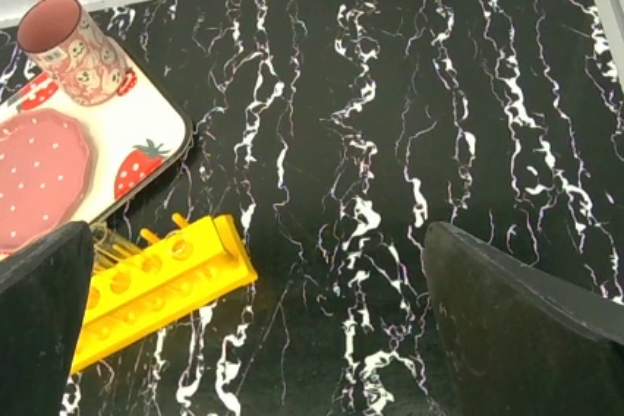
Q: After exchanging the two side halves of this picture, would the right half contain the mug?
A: yes
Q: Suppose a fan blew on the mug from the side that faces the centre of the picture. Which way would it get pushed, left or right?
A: left
